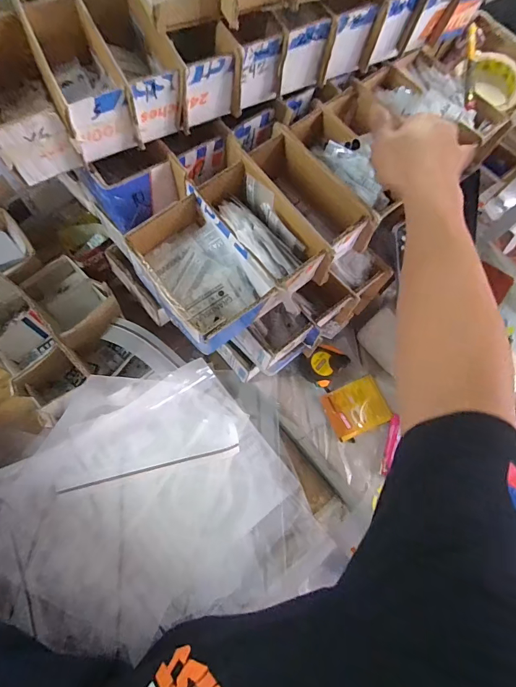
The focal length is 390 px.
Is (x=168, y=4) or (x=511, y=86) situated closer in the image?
(x=168, y=4)

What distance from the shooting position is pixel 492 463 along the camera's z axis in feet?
0.89

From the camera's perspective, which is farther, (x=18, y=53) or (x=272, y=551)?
(x=272, y=551)

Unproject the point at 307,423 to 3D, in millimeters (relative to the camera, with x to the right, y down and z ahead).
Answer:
(82, 145, 690)

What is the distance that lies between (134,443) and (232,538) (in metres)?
0.23

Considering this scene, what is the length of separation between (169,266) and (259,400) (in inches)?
12.92

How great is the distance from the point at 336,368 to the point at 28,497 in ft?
1.88

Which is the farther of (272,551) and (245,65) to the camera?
(272,551)

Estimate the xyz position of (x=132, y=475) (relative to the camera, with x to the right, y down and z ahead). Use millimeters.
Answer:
(-221, 230, 646)

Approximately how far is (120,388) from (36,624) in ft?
1.32

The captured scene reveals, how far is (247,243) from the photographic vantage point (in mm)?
427

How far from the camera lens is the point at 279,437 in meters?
0.70

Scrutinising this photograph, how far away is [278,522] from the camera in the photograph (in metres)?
0.66

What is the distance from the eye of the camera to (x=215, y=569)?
0.62m

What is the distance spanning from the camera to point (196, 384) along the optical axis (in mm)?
671

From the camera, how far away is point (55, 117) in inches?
14.31

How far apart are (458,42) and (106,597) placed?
40.04 inches

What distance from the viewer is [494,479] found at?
266mm

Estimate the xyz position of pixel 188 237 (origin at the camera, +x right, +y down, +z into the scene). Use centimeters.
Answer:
(-9.0, -13.1, 47.4)

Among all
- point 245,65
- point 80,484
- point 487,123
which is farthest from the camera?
point 80,484

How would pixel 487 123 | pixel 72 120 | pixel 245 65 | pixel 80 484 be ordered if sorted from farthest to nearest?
1. pixel 80 484
2. pixel 487 123
3. pixel 245 65
4. pixel 72 120

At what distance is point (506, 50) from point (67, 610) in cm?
109.2

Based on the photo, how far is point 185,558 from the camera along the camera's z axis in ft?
2.04
